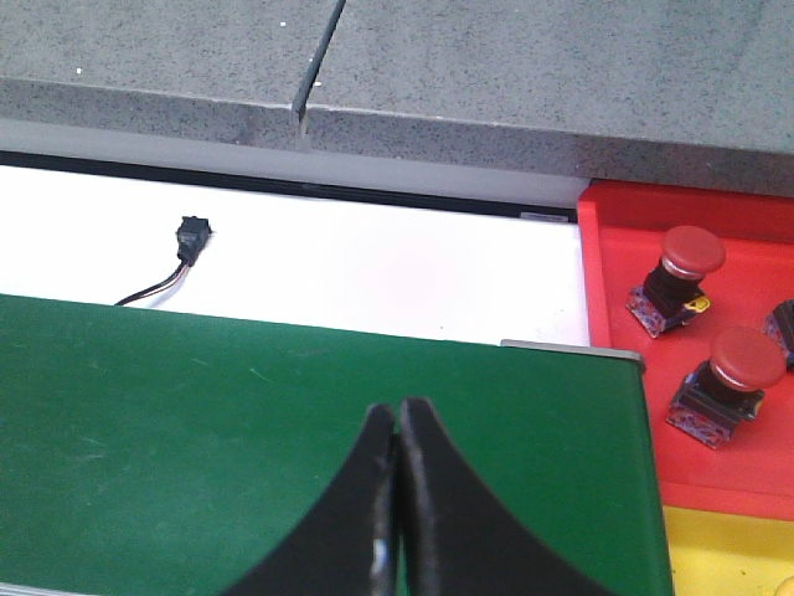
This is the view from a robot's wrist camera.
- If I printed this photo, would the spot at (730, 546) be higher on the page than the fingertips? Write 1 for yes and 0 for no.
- 0
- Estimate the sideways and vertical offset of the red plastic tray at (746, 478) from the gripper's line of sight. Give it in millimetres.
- Right: 203 mm; down: 163 mm
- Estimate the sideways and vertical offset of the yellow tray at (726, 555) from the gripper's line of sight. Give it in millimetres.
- Right: 177 mm; down: 185 mm
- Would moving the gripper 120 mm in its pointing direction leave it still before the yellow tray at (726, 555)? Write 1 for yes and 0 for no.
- 1
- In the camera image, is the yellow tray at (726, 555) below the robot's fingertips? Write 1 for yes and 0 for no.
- 1
